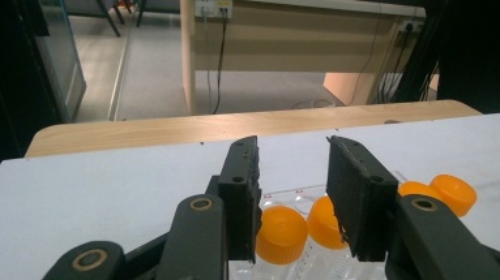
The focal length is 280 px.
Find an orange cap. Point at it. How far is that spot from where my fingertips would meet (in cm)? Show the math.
Where the fingertips would meet: at (289, 161), depth: about 11.2 cm
Orange cap: at (281, 237), depth: about 10.0 cm
Forward = object depth - fingertip depth = 10.0 - 11.2 = -1.2 cm
Right of the fingertips: about -0.4 cm
Down from the fingertips: about 2.7 cm
Straight-line distance = sqrt(forward^2 + right^2 + down^2) = sqrt((-1.2)^2 + (-0.4)^2 + 2.7^2) = 3.0 cm
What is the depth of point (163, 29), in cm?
331.7
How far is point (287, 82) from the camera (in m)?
2.365
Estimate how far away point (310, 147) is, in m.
0.375
